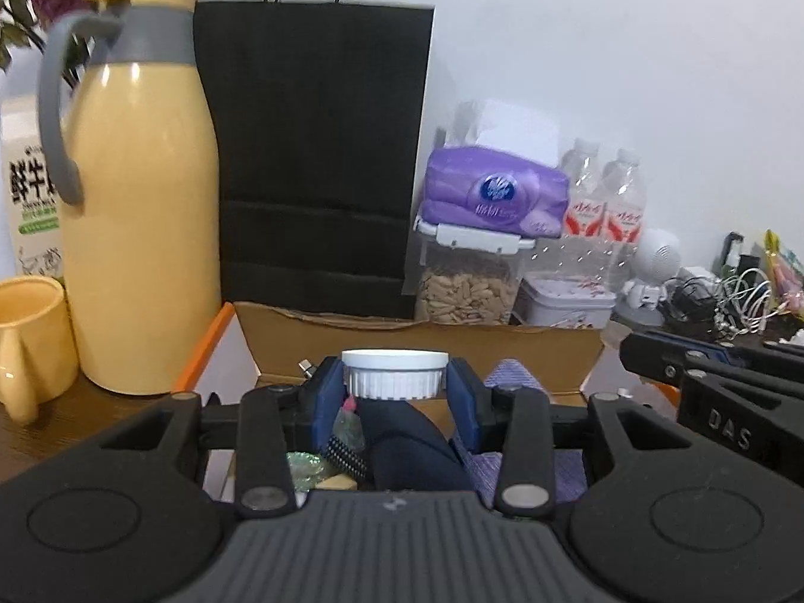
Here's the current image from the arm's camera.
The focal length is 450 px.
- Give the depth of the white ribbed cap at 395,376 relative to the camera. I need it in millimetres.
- approx. 131 millimetres
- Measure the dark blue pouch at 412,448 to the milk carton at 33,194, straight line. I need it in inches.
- approx. 15.8 inches
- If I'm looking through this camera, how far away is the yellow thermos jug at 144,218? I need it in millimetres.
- approx. 268 millimetres
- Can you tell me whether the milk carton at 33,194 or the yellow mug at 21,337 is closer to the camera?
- the yellow mug
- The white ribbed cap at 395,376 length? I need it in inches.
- approx. 1.2 inches
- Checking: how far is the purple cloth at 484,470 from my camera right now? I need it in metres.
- approx. 0.231 metres
